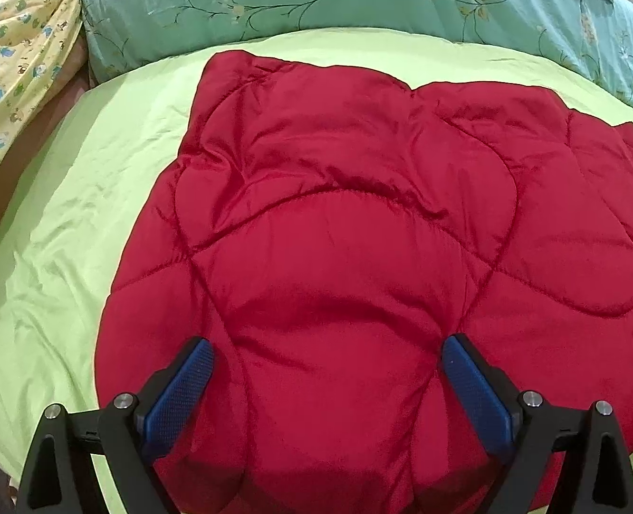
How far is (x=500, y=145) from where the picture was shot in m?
0.139

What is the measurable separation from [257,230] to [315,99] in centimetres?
8.6

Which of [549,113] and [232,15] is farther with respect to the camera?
[232,15]

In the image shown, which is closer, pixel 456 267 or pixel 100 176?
pixel 456 267

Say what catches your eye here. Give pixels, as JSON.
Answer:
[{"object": "pale yellow cartoon-printed cloth", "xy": [13, 55]}]

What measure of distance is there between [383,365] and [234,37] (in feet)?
1.794

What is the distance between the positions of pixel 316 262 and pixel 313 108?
0.090 meters

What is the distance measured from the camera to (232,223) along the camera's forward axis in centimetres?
12.9

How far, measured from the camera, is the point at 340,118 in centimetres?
14.5

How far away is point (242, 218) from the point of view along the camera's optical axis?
0.130m

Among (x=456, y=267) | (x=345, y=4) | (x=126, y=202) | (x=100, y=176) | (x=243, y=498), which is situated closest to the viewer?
(x=243, y=498)

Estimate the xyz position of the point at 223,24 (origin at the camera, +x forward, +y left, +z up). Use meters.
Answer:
(0.373, 0.167, 0.402)

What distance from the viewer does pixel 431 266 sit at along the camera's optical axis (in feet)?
0.377

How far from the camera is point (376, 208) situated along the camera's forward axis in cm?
12.6

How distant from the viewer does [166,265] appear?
0.404 ft

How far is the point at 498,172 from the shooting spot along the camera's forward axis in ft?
0.424

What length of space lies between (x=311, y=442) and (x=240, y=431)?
2.7cm

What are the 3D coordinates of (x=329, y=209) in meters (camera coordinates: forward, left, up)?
(0.127, -0.006, 0.021)
